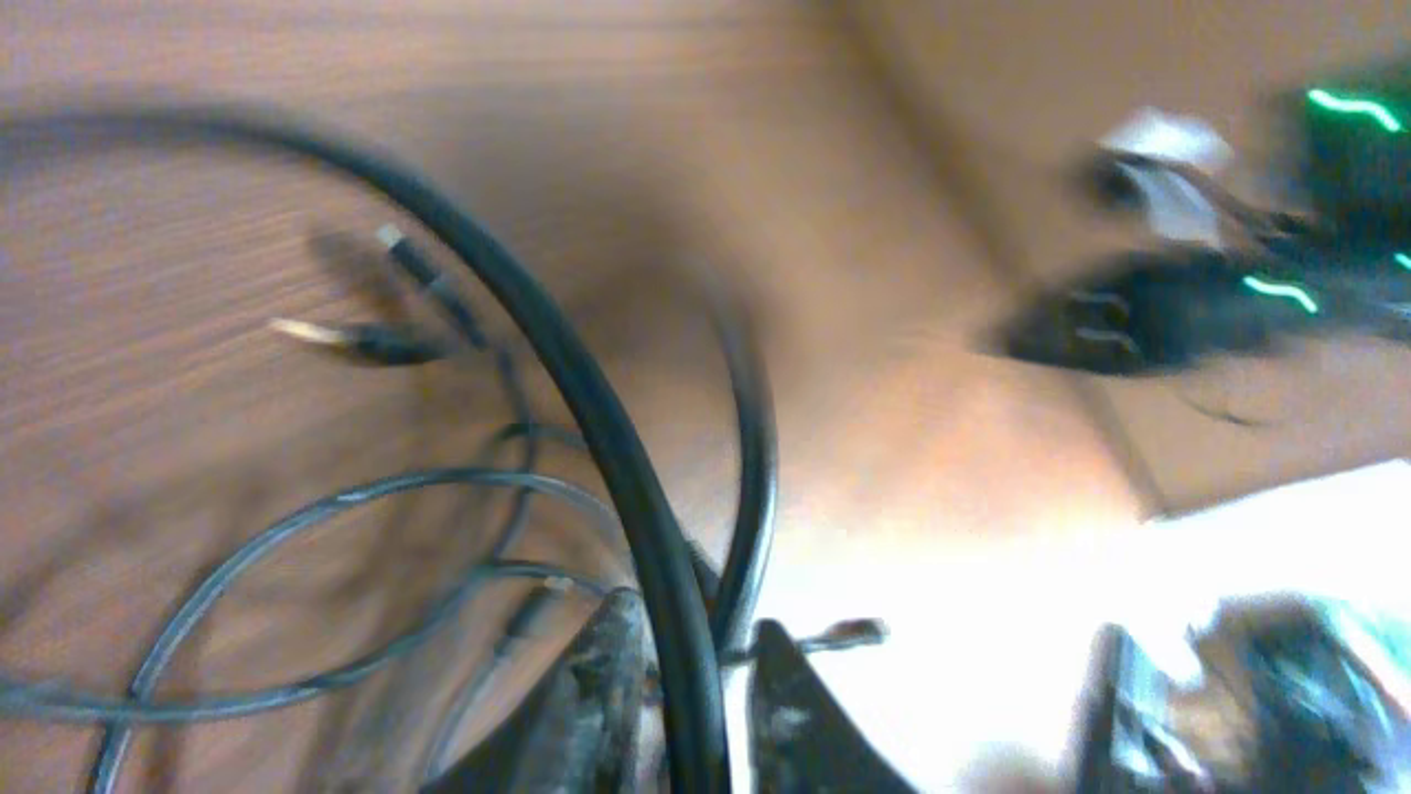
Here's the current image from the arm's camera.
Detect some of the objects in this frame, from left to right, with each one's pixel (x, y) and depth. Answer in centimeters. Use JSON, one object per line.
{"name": "black cable", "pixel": [228, 570], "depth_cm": 22.0}
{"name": "black cable", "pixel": [362, 342], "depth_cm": 27.9}
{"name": "black cable", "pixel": [400, 248], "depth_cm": 30.6}
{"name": "black cable", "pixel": [534, 603], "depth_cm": 28.3}

